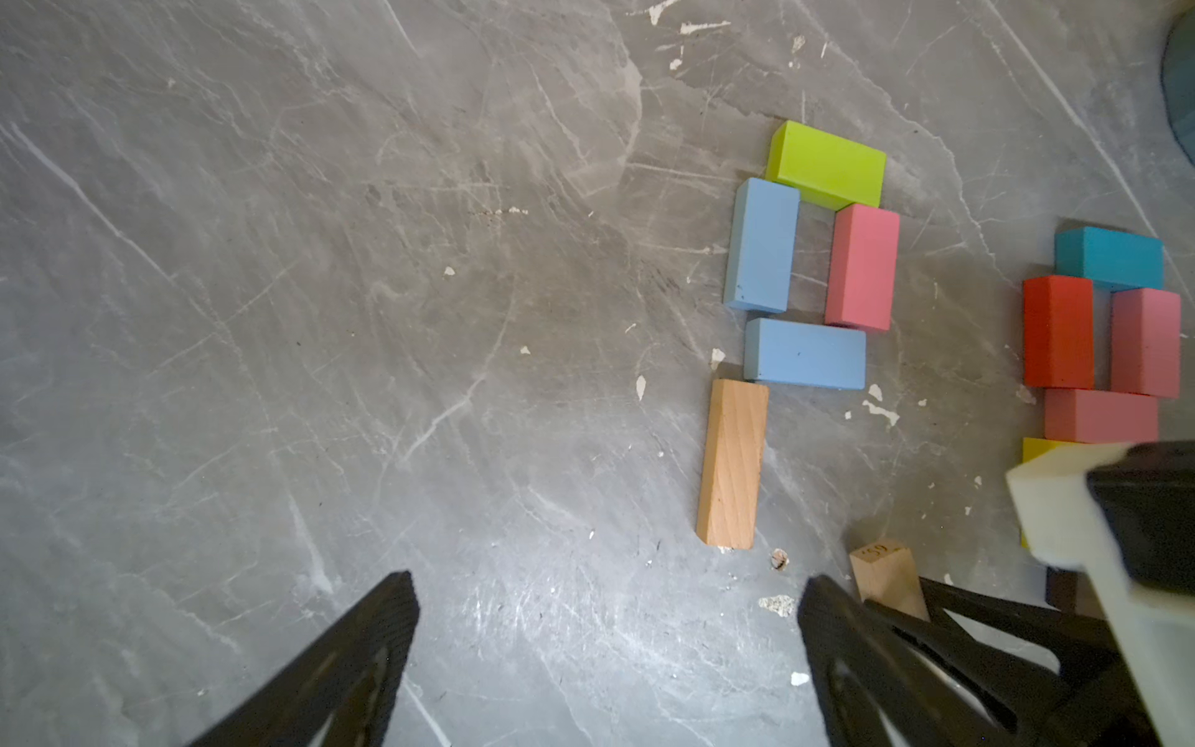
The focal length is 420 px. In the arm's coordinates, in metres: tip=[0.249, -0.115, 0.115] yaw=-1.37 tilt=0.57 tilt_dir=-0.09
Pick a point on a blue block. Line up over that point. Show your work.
Blue block: pixel (804, 353)
Where the gripper would land: (560, 490)
Offset right in the picture ≈ 0.122 m
Offset up in the picture ≈ 0.062 m
Picture right, in the arm's axes = (cos(yaw), sin(yaw)) = (cos(-1.37), sin(-1.37)) = (0.199, -0.980)
Picture up, in the arm's axes = (-sin(yaw), cos(yaw)) = (0.980, 0.199)
Move = offset right * picture right + offset up * picture up = 0.122 * (0.199, -0.980) + 0.062 * (0.980, 0.199) = (0.085, -0.107) m
Goal = tip + move = (0.249, -0.115) + (0.085, -0.107) = (0.334, -0.222) m
Length of the move = sqrt(0.085^2 + (-0.107)^2) = 0.137 m
Lined up before moving (within 0.02 m)? 0.137 >= 0.02, so no
